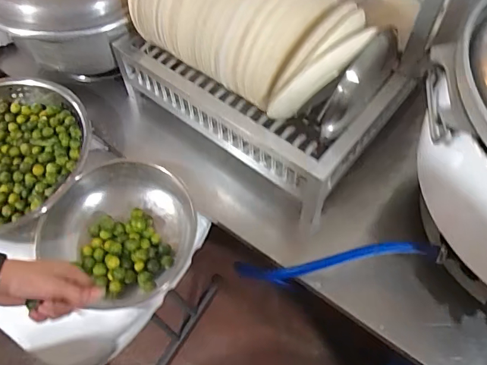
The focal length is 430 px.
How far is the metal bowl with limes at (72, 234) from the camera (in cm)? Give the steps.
Edge pixels: (35, 237), (196, 237)
Actual size ≈ 30.1 cm
Size in pixels = 196 - 35 = 161 px
Depth = focal length · actual size / size in pixels = 430 · 30.1 / 161 = 80.4 cm
